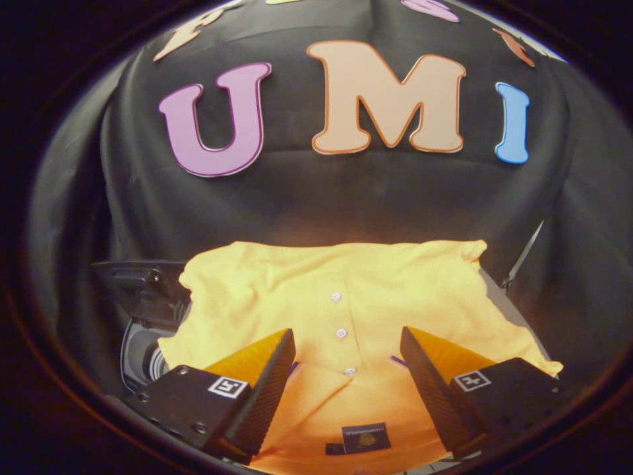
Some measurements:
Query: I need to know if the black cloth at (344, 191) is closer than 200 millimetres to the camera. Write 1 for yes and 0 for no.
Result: 0
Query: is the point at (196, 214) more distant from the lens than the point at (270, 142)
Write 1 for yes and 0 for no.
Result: 1
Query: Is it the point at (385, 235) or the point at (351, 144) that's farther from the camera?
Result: the point at (385, 235)
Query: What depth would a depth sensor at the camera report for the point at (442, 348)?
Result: 97 millimetres
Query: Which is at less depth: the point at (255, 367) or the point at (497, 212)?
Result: the point at (255, 367)
